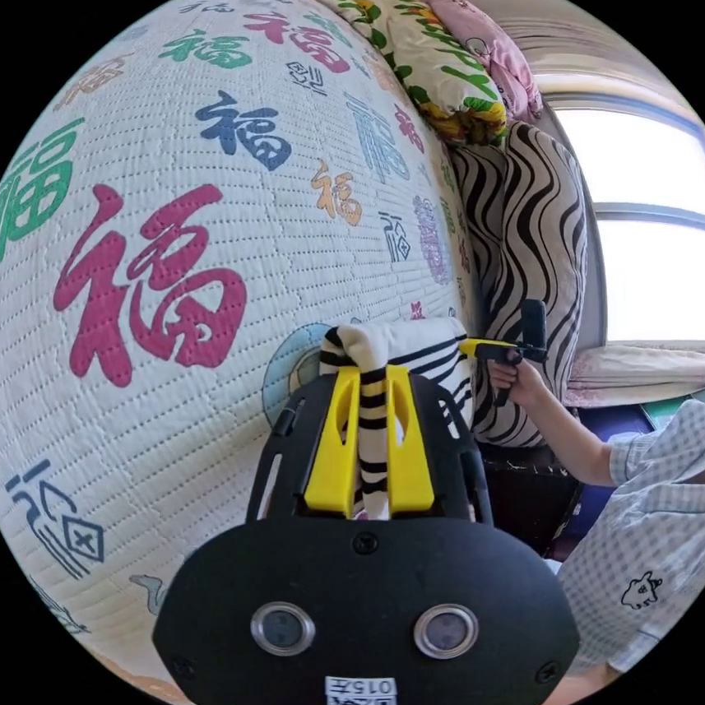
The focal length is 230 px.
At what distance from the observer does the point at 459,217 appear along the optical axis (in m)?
0.572

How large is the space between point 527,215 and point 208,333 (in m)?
0.693

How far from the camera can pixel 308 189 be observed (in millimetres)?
163

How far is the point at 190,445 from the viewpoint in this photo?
0.104 meters

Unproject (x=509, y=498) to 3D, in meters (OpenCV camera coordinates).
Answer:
(0.474, 0.446, 0.514)

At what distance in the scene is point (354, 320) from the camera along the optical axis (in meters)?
0.203

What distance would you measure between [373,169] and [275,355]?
0.256m

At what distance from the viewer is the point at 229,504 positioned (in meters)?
0.115

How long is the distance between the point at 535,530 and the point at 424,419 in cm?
89.9

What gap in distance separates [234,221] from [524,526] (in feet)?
3.259

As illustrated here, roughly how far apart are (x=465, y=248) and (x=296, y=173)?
1.930 feet

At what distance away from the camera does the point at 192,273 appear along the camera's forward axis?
108 mm

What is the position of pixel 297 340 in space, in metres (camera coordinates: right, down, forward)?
(-0.039, -0.009, 0.160)

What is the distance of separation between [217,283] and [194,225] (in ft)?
0.126

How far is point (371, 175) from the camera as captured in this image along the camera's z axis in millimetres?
230

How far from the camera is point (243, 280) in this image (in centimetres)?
13.1

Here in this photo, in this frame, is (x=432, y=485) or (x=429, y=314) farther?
(x=429, y=314)

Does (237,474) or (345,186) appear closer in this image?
(237,474)

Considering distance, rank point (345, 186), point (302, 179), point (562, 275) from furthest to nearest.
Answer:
point (562, 275)
point (345, 186)
point (302, 179)

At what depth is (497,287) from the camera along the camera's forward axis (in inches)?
21.10

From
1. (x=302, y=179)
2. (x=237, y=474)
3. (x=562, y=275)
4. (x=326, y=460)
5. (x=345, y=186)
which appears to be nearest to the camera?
(x=326, y=460)

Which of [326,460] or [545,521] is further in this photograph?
[545,521]

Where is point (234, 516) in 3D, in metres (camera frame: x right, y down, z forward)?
(-0.079, 0.104, 0.116)
